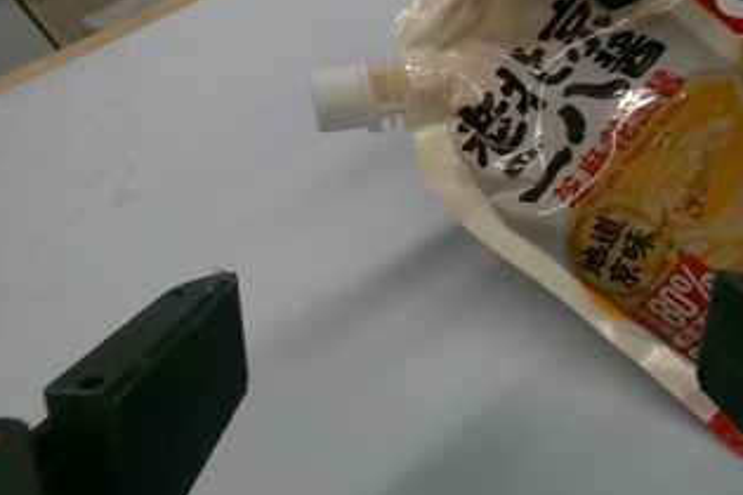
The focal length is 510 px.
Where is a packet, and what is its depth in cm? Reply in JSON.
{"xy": [633, 156], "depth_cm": 13.9}
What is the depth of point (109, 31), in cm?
42.1
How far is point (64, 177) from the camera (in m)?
0.271
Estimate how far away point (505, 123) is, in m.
0.149
